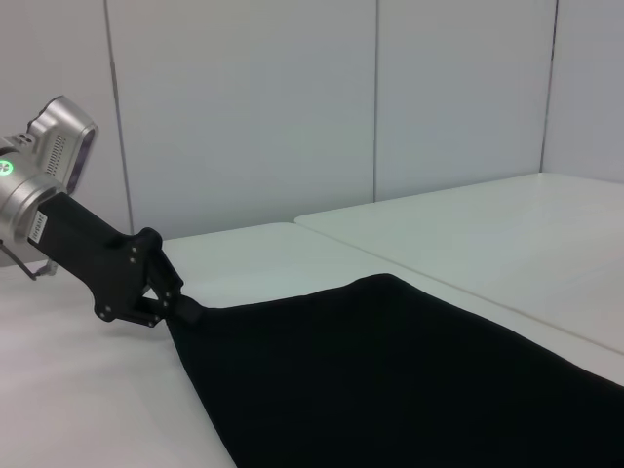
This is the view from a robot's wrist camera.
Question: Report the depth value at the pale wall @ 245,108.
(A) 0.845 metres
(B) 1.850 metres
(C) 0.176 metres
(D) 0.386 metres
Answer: (A)

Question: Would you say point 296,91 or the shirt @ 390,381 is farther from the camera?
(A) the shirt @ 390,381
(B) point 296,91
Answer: (B)

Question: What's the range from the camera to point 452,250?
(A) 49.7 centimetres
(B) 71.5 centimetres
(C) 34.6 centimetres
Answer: (B)

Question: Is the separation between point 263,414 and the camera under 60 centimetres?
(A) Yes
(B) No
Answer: (A)

